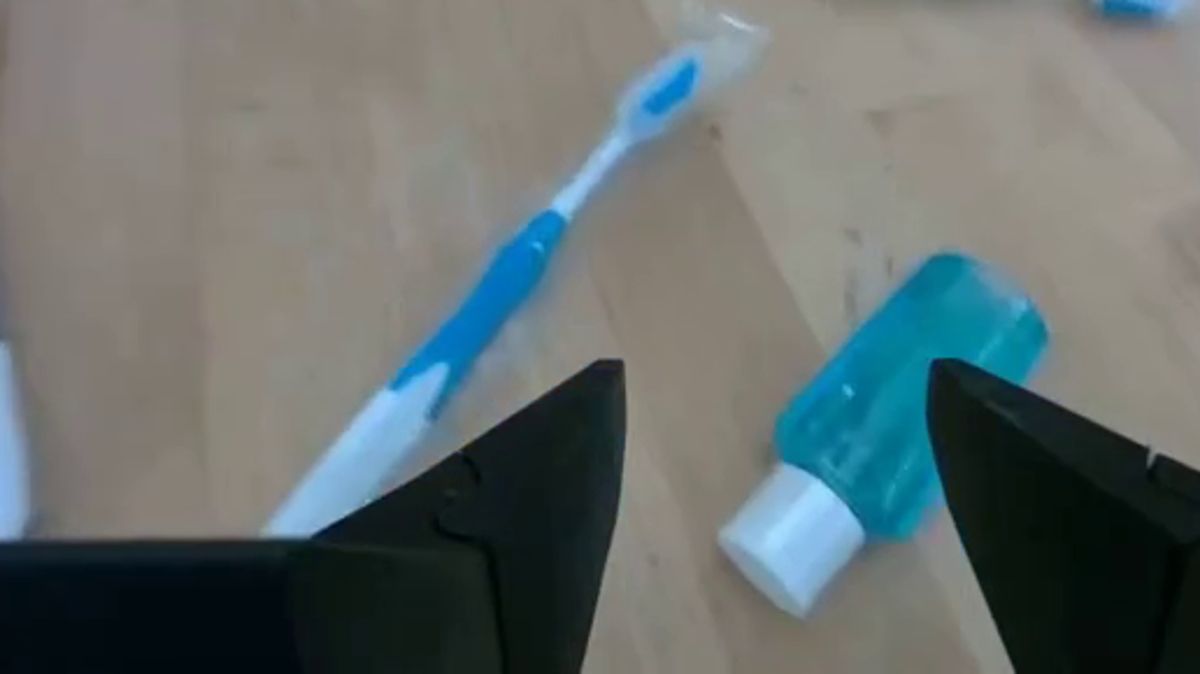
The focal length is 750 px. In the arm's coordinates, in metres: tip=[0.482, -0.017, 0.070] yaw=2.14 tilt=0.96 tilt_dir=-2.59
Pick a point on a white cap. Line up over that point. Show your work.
White cap: pixel (791, 538)
Where the gripper would land: (748, 502)
Offset right in the image: about 0.008 m
Offset up in the image: about -0.008 m
Image right, in the arm's axes = (cos(yaw), sin(yaw)) = (cos(2.14), sin(2.14)) = (-0.539, 0.842)
Image up, in the arm's axes = (-sin(yaw), cos(yaw)) = (-0.842, -0.539)
Move = offset right * image right + offset up * image up = 0.008 * (-0.539, 0.842) + (-0.008) * (-0.842, -0.539) = (0.002, 0.011) m
New position = tip + move = (0.482, -0.017) + (0.002, 0.011) = (0.484, -0.006) m
Length of the move = sqrt(0.002^2 + 0.011^2) = 0.011 m
Lined up already (within 0.02 m)? 0.011 < 0.02, so yes
